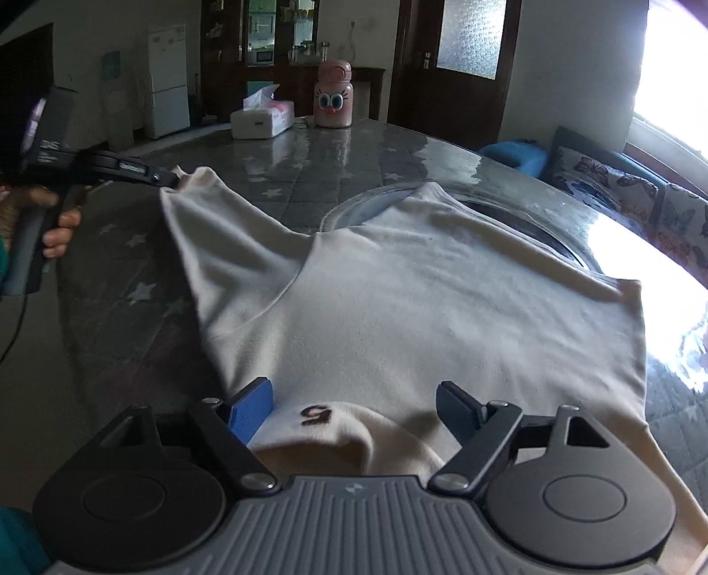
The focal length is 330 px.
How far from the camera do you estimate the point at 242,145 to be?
1.641 ft

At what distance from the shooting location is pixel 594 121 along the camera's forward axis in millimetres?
1274

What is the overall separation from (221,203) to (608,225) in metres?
0.57

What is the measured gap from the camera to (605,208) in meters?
1.20

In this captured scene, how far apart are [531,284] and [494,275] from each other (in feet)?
0.12

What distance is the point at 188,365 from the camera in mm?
176

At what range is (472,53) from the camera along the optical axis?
1.76 m

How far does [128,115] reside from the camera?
2.86m

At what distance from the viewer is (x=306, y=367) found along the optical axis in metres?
0.17

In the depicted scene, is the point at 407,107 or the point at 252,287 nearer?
the point at 252,287

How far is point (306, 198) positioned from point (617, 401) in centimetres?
34.6

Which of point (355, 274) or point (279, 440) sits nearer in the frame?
point (279, 440)

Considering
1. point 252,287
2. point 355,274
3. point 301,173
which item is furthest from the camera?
point 301,173

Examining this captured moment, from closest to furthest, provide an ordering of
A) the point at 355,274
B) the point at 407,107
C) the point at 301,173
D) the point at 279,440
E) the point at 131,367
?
1. the point at 279,440
2. the point at 131,367
3. the point at 355,274
4. the point at 301,173
5. the point at 407,107

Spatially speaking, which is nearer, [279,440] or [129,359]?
[279,440]

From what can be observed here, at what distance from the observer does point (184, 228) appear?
10.47 inches

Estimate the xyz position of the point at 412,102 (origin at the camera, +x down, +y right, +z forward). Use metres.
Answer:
(-1.574, 0.448, 2.170)

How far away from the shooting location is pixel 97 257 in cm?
24.9

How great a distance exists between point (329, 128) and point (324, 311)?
560mm

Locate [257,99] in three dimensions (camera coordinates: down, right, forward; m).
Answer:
(-0.388, -0.181, 0.511)

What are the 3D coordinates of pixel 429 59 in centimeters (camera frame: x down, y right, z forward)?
(-188.3, 57.6, 193.7)

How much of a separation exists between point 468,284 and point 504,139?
1.97 metres

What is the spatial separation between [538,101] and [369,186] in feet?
6.04
